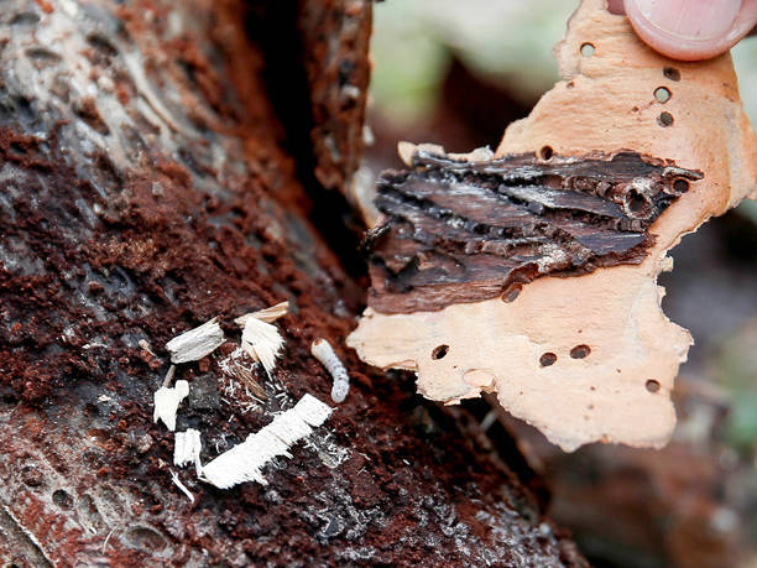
### Guess how far the insect larva is from the lens. Tell me briefly.
I'd estimate 114 mm.

### How much distance separates the camera from the piece of bark at [510, 223]? Tell me briefly.
Maybe 116 mm.

### What distance separates the white wood shaving at [266, 444] from the insect larva at [333, 369]? Tell me briefly.
About 13 mm.

